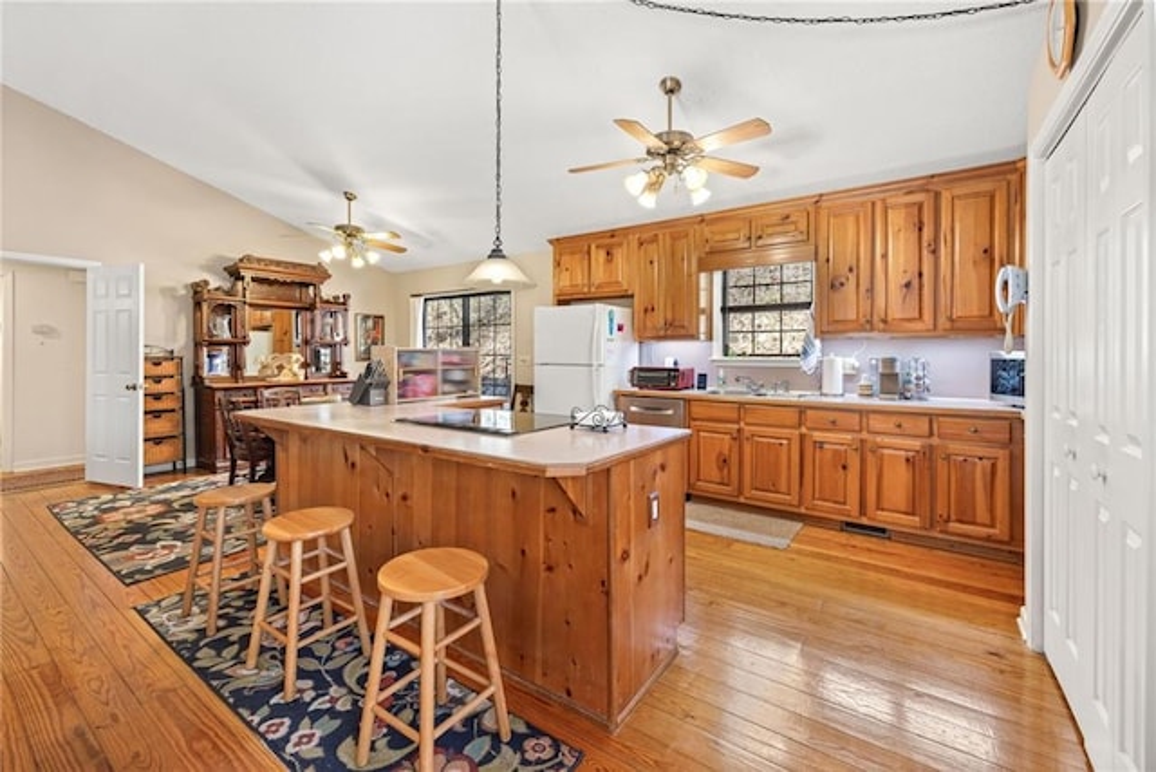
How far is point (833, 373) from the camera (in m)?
3.85
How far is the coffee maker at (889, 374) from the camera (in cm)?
358.2
